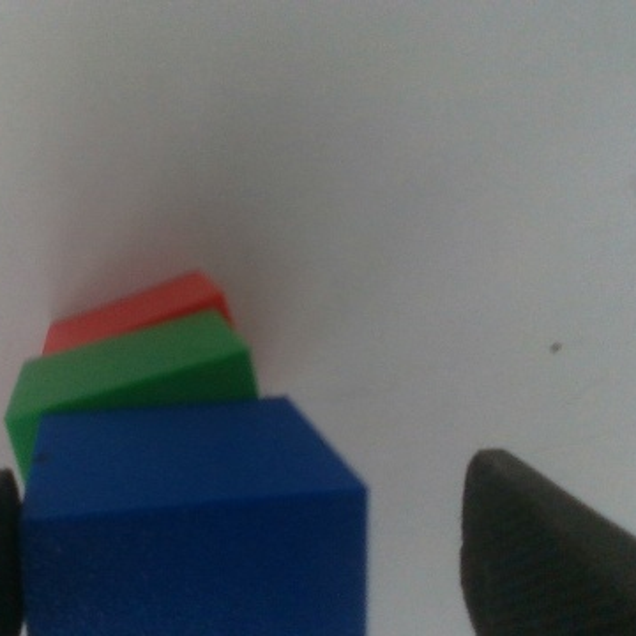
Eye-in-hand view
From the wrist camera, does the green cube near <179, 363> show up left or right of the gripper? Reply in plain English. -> In this image, the green cube near <179, 363> sits on the gripper's left.
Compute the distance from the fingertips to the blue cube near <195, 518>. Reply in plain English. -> The straight-line distance between the gripper tips and the blue cube near <195, 518> is 10mm.
